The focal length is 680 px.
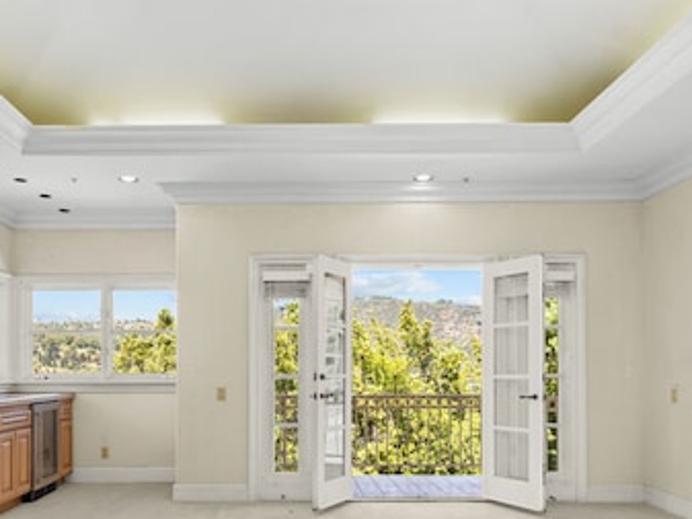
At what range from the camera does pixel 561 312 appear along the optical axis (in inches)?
258

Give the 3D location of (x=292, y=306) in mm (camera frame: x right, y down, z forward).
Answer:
(-514, 454, 6387)

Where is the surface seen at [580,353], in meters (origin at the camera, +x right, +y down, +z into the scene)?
(2.12, 0.88, 6.33)

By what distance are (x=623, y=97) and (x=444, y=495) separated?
12.3ft

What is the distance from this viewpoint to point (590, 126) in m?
5.29

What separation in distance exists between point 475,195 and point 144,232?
140 inches

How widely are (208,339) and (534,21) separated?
3.72m

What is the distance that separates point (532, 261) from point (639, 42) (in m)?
1.90

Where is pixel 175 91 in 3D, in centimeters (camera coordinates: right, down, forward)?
(-134, -130, 537)

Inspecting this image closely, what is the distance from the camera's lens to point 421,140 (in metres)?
5.42

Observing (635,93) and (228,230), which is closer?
(635,93)

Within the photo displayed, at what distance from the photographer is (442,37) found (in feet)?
16.8

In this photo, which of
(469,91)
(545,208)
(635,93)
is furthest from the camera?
(545,208)

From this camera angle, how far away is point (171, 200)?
6.62 m

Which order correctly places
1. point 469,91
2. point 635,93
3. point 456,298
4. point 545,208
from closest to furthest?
point 635,93 < point 469,91 < point 545,208 < point 456,298

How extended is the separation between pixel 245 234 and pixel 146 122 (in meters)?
1.36

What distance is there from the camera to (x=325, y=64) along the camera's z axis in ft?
17.3

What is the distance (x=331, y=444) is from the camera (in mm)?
6024

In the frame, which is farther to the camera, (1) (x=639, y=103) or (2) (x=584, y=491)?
(2) (x=584, y=491)

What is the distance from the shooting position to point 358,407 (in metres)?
8.47

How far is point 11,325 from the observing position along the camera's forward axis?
715 centimetres

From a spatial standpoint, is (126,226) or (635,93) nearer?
(635,93)

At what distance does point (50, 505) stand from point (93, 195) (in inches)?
116
